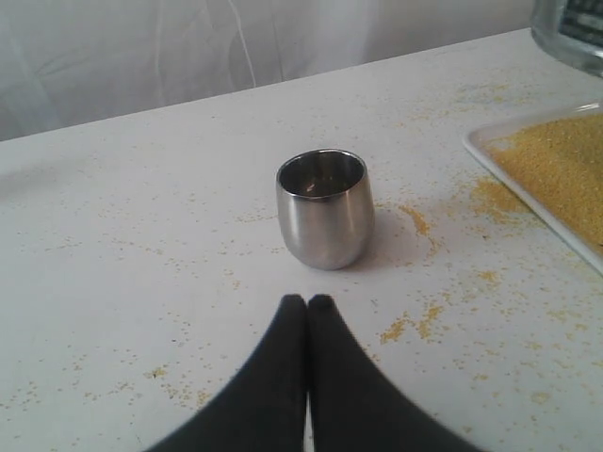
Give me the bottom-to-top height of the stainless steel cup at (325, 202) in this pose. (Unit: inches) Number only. 2.9
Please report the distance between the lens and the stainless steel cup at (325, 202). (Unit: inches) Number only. 12.1
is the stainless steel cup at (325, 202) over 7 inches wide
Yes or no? No.
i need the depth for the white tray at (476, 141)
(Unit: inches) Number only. 18.9
